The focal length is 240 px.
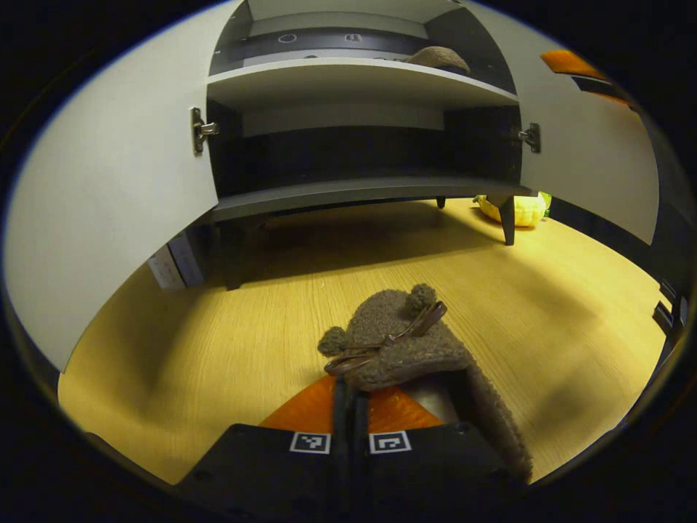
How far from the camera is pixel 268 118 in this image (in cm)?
40.8

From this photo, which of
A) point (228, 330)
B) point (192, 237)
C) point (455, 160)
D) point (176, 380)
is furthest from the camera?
point (455, 160)

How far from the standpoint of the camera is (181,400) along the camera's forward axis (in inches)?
5.18

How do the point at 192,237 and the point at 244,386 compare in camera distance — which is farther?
the point at 192,237

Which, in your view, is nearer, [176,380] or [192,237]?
[176,380]

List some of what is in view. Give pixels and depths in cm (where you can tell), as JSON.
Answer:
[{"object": "yellow wood-grain floor", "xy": [233, 341], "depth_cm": 20.7}, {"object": "brown fleece slipper", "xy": [404, 348]}, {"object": "shoe cabinet", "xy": [350, 193], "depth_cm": 23.4}]

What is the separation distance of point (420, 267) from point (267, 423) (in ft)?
0.923

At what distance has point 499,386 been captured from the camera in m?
0.133

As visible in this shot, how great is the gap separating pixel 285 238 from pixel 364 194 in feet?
0.795

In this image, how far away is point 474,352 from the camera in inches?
6.79

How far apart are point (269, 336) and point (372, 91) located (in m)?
0.476

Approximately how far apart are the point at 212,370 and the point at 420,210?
542 millimetres

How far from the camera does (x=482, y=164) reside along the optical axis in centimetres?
37.2

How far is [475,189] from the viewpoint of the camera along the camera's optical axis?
0.258 metres

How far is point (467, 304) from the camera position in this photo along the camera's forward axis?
232 mm

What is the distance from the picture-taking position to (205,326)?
0.744ft

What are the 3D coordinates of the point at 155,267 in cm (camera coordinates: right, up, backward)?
(-31.2, -0.9, -27.9)

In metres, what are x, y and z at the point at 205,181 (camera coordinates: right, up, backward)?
(-0.152, 0.097, -0.199)
